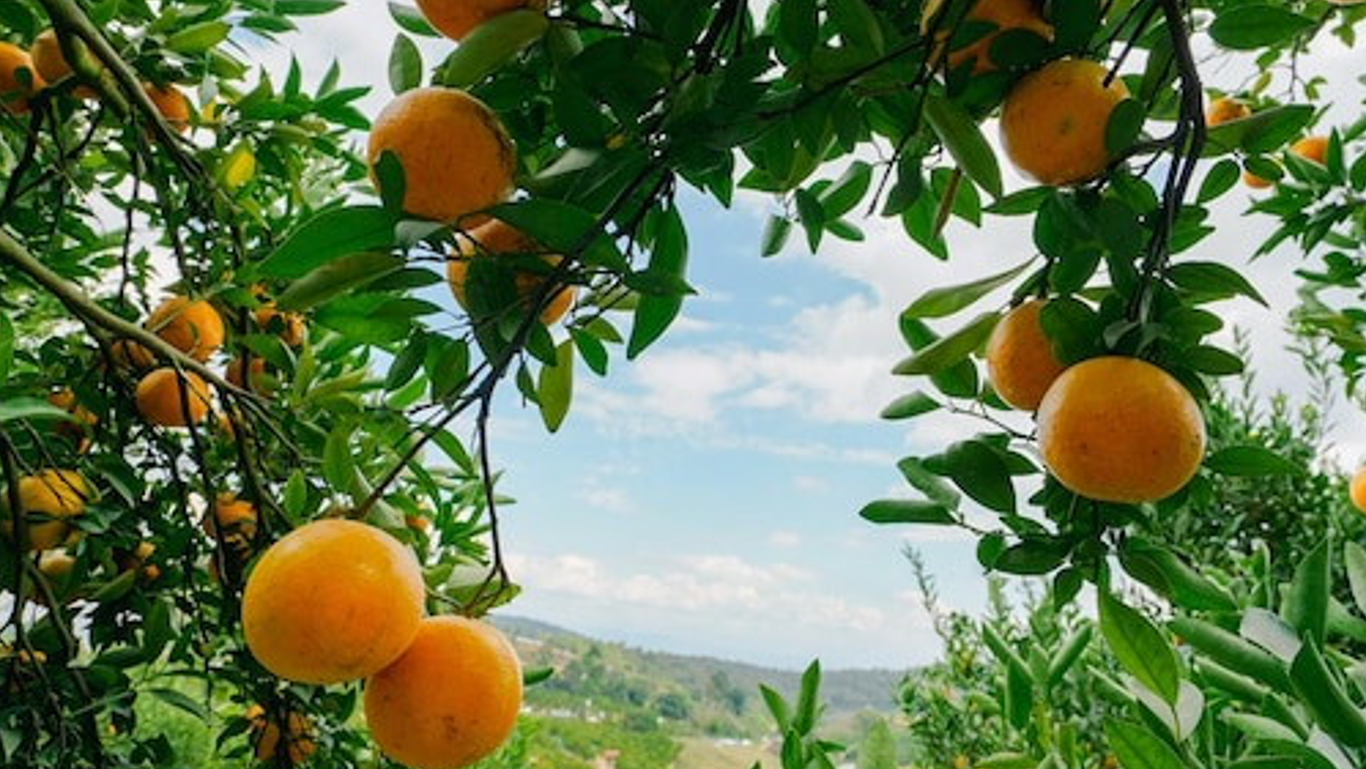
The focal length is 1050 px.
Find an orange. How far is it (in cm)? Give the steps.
Location: (332, 603)
Edge pixels: (247, 633), (417, 570)
Apparent size = sqrt((417 - 247)**2 + (633 - 570)**2) = 181 px
Physical size ~ 7.7 cm
Distance = focal length * physical size / apparent size = 1050 * 7.7 / 181 = 44.7 cm
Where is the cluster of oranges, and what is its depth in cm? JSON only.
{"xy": [379, 647], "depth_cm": 45.7}
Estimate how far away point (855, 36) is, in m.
0.432
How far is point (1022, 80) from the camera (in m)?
0.473
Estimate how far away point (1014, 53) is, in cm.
46.2
